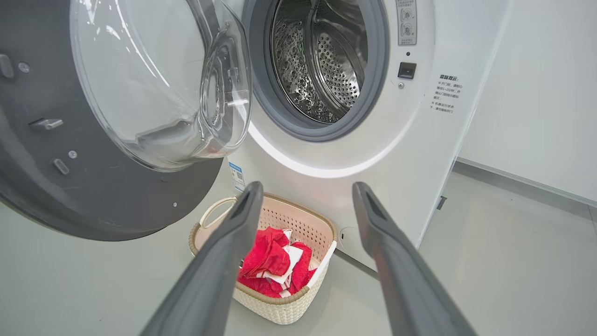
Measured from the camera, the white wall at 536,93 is 65.0cm away.
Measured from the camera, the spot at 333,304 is 49.2cm away.
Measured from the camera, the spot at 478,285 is 51.6cm away.
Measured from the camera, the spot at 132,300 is 49.4cm away.
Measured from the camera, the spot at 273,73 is 50.6cm away.
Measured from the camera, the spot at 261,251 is 44.8cm away.
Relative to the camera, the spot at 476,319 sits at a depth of 45.4cm.
